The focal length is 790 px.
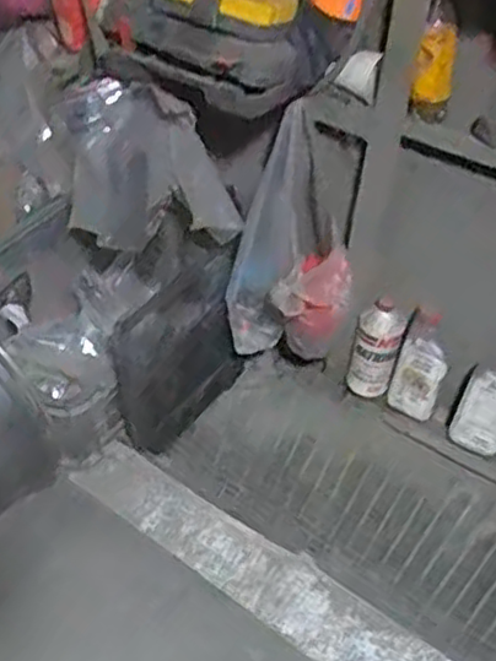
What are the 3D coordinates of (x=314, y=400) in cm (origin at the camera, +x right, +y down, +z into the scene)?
(13.3, 14.3, 160.9)

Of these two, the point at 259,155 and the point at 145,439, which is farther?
the point at 145,439

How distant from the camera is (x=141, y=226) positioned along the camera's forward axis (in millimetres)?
1377

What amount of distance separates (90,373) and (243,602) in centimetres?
47.7

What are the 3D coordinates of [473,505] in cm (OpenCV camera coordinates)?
(41.6, 32.7, 148.6)

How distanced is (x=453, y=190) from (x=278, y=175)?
26.8 centimetres

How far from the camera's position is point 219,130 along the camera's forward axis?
1291 mm

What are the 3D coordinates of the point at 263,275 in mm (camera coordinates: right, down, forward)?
(24, -90, 1361)

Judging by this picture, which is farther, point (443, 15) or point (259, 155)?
point (259, 155)

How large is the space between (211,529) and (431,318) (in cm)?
51.2

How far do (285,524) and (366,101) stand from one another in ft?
2.312

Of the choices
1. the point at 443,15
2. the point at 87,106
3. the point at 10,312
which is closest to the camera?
the point at 443,15

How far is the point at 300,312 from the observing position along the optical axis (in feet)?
4.216

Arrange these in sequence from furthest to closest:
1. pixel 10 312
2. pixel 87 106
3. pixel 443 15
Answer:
pixel 10 312, pixel 87 106, pixel 443 15

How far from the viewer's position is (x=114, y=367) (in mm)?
1401

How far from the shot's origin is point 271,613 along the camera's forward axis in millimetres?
1238

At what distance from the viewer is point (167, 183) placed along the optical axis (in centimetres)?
134.4

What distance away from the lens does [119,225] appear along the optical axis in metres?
1.386

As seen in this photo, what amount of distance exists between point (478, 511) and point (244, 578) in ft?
1.577

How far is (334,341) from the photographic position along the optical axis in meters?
1.360

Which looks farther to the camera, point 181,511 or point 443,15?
point 181,511

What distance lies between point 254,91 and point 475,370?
1.941 feet

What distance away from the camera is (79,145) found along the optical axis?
4.342 feet
